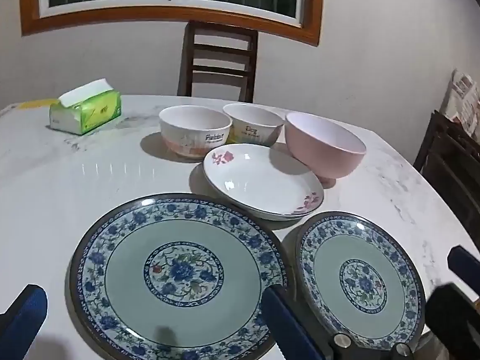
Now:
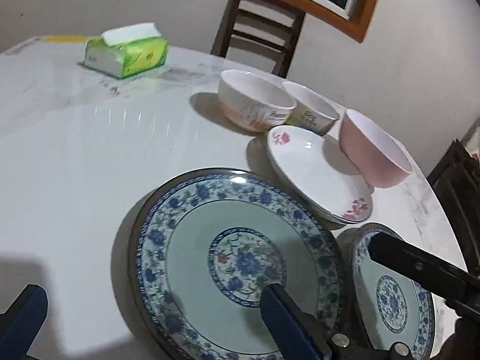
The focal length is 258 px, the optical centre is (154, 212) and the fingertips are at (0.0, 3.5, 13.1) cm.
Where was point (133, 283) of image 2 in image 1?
[73, 293]
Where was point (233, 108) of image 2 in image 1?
[172, 141]
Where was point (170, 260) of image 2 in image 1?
[109, 274]
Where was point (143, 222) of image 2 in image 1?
[84, 247]
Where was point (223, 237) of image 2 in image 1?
[158, 252]
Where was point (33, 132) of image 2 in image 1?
[10, 190]
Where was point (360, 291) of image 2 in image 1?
[314, 278]
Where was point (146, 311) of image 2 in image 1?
[83, 312]
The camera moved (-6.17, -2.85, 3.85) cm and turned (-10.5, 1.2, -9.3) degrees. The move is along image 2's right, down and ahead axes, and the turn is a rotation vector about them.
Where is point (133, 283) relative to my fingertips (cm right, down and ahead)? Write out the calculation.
In image 1: (73, 293)
Lens distortion: too large to triangulate
Depth by eye ≈ 16.3 cm
Right of the camera = (x - centre x) × depth / focal length = (133 - 154) × 16.3 / 258 = -1.3 cm
Down from the camera = (y - centre y) × depth / focal length = (283 - 212) × 16.3 / 258 = 4.5 cm
Offset = (right, down, depth) - fingertips = (-1.3, 4.5, 16.3) - (0.0, 3.5, 13.1) = (-1.3, 1.0, 3.2) cm
Between the fingers? no
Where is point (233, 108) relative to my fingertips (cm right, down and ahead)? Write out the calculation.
In image 1: (172, 141)
Lens distortion: too large to triangulate
Depth by eye ≈ 30.3 cm
Right of the camera ≈ 10.2 cm
Down from the camera ≈ -13.4 cm
Offset = (right, down, depth) - fingertips = (10.2, -13.4, 30.3) - (0.0, 3.5, 13.1) = (10.2, -16.9, 17.2) cm
Between the fingers? no
